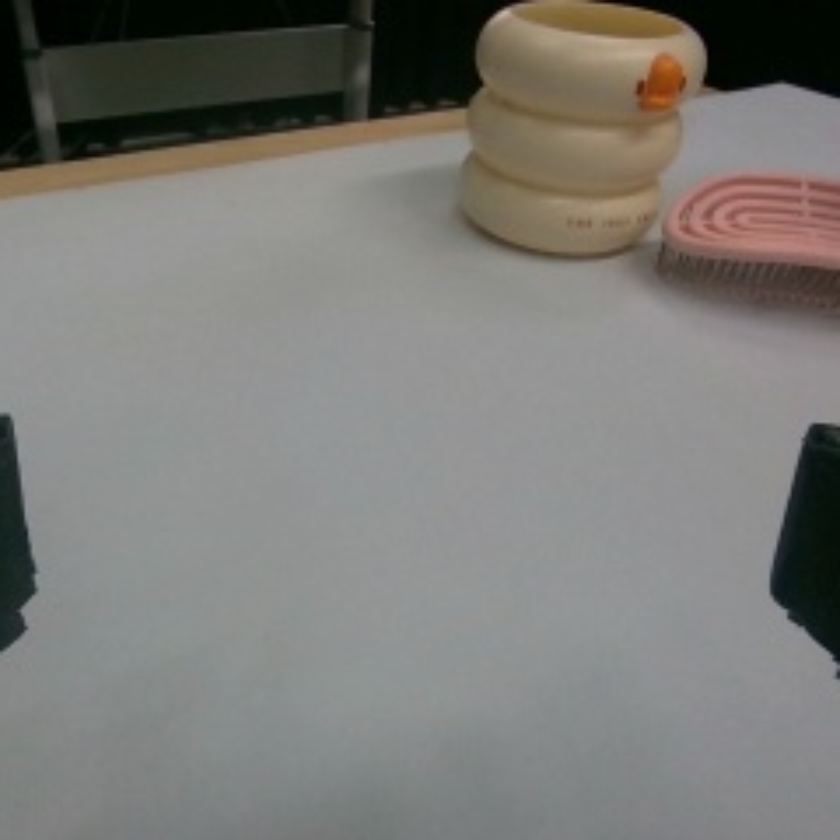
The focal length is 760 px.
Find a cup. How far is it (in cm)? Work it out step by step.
Location: (589, 64)
Edge pixels: (472, 114), (680, 141)
Size in the image = √((680 − 472)² + (141 − 114)²) = 210 px
Real size ≈ 9.6 cm
Depth = focal length × real size / size in the image = 760 × 9.6 / 210 = 34.7 cm
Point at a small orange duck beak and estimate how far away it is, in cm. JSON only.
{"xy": [659, 89], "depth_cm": 31.8}
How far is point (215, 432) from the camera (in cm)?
26.1
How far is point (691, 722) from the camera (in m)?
0.183
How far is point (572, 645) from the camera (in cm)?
19.9
